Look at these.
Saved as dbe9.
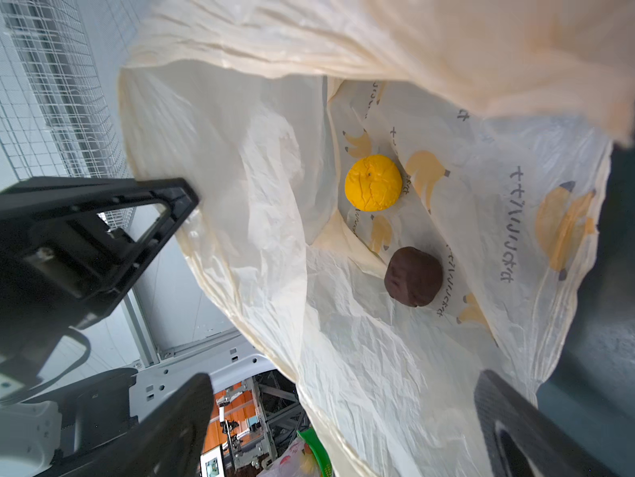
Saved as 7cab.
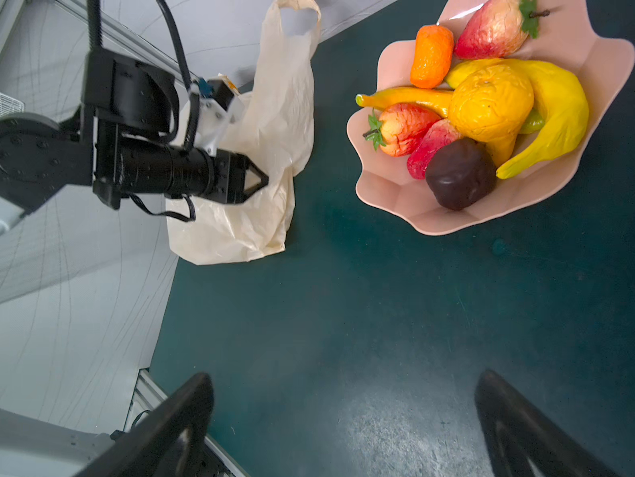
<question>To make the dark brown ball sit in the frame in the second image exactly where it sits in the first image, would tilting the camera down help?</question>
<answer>No</answer>
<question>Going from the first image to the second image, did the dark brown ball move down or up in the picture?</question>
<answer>Up</answer>
